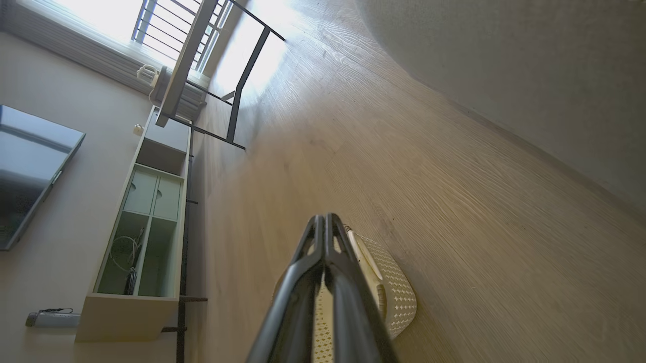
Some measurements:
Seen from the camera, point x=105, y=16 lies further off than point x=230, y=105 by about 0.8m.
